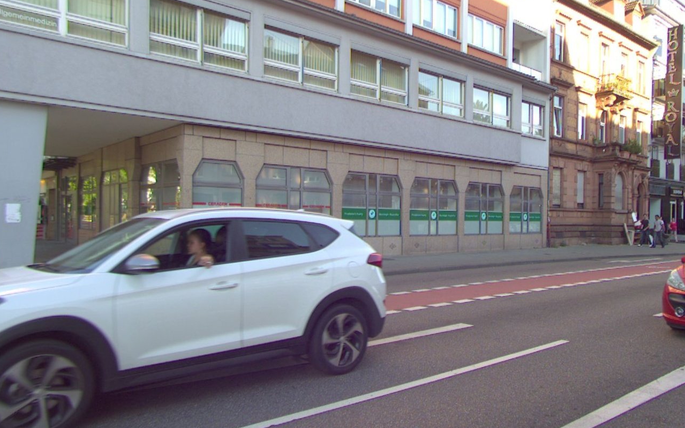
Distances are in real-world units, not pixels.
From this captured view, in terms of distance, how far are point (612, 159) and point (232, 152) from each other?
23.0 metres

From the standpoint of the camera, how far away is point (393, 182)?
69.1 feet

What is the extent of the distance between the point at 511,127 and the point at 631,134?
14.0 metres

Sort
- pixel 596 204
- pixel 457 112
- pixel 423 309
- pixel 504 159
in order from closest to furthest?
pixel 423 309
pixel 457 112
pixel 504 159
pixel 596 204

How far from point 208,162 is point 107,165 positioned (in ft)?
22.6

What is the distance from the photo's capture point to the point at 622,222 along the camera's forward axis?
1167 inches

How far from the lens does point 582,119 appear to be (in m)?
30.4

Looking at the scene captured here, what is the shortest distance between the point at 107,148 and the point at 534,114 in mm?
19996

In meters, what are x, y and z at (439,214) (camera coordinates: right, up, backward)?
(4.11, 0.00, -22.09)

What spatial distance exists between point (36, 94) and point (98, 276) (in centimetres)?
1058

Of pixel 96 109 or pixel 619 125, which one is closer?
pixel 96 109

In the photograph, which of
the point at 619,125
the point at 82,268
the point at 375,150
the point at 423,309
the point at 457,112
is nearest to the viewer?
the point at 82,268

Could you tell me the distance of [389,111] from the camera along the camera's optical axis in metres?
19.6

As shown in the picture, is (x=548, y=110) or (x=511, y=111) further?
(x=548, y=110)

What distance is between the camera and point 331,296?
17.6ft

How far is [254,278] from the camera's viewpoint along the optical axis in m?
4.86

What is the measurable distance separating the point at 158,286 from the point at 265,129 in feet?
41.9

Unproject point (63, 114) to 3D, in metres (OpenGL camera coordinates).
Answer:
(-7.40, 2.54, -14.63)

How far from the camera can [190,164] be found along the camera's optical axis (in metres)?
15.4

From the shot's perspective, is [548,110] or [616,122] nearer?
[548,110]

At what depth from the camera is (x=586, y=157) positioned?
29.5m

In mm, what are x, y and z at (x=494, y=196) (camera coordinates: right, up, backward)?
(7064, 774, -24329)

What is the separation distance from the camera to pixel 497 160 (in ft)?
80.1
